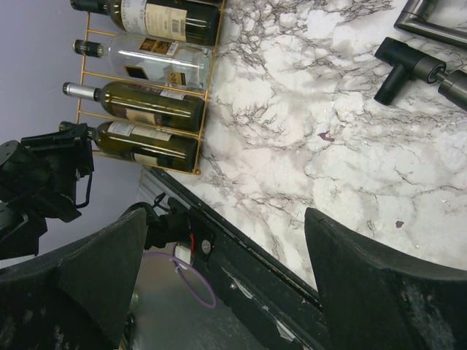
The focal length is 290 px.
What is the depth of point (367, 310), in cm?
7.6
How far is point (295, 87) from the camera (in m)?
0.443
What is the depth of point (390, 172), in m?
0.335
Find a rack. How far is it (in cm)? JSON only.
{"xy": [85, 72], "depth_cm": 61.2}
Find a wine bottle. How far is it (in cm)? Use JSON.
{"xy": [179, 65], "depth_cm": 55.1}
